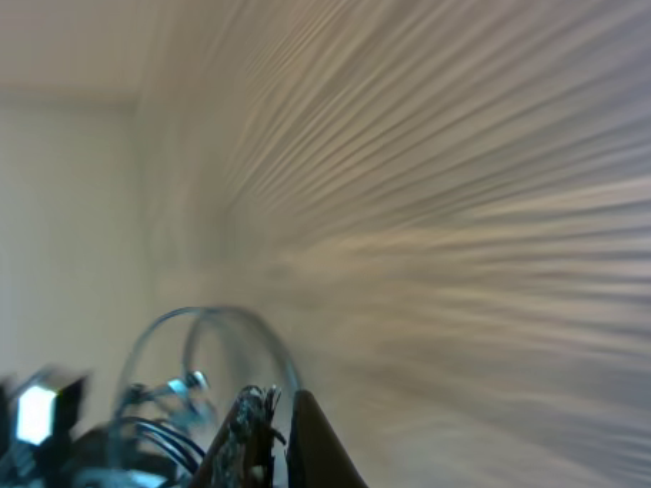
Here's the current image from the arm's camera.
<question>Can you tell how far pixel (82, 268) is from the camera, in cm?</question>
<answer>94.3</answer>
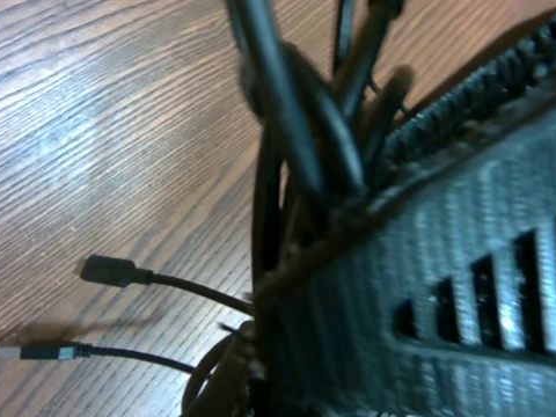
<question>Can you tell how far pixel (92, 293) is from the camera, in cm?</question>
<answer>24.3</answer>
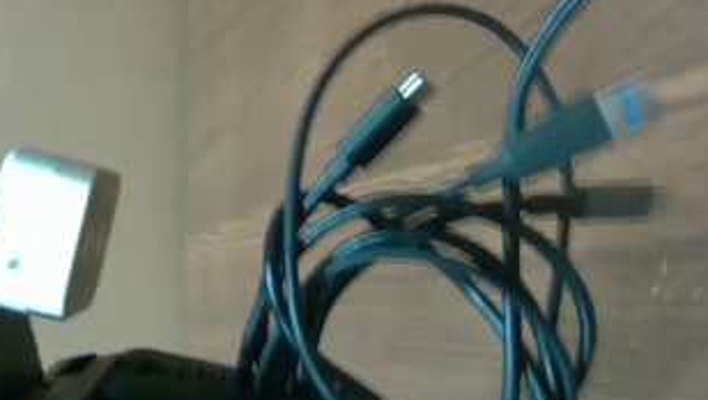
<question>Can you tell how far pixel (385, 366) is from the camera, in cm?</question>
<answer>53.1</answer>
